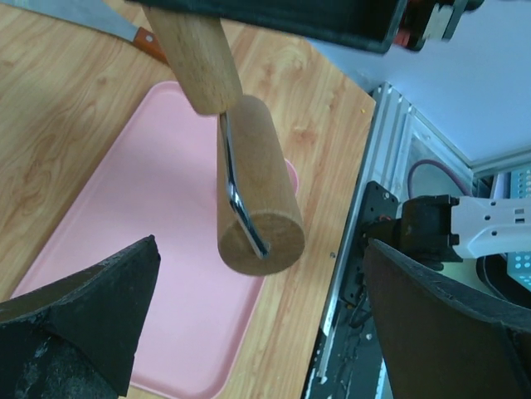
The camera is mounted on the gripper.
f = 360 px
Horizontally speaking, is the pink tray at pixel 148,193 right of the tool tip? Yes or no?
No
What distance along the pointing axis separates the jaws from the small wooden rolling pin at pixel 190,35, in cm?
3.3 cm
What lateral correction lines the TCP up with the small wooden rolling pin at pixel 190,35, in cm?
2.2 cm to the left
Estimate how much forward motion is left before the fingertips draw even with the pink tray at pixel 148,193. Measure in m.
0.169 m
